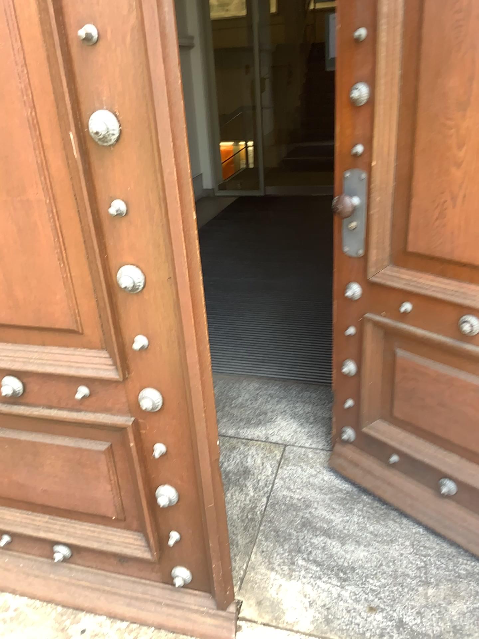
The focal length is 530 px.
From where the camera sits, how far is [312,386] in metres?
2.66

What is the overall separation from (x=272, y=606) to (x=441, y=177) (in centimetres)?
132

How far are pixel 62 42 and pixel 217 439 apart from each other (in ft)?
5.60

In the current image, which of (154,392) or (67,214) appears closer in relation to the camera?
(67,214)

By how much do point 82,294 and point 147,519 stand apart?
0.67m

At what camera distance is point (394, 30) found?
1.39 m

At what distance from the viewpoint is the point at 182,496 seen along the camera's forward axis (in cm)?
138

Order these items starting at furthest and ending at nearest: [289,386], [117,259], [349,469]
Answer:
[289,386] → [349,469] → [117,259]

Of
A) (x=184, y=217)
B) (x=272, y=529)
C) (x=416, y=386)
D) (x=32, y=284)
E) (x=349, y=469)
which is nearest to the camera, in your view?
(x=184, y=217)

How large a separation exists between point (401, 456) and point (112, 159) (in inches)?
55.5

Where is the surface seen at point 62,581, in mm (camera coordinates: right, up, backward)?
(-532, -813, -1610)

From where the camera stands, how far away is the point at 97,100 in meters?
0.99

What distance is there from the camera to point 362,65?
58.0 inches

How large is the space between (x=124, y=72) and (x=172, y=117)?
12cm

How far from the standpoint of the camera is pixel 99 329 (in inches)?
48.8

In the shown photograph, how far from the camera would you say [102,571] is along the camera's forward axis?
160cm

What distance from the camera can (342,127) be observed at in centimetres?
158

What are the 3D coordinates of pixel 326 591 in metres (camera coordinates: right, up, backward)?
(0.27, -0.85, -1.62)

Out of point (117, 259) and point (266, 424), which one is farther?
point (266, 424)

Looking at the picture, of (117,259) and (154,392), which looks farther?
(154,392)

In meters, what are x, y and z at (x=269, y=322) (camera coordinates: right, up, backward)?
(0.20, -0.06, -3.39)

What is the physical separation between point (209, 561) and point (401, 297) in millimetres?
950

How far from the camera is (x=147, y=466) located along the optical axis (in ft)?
4.50
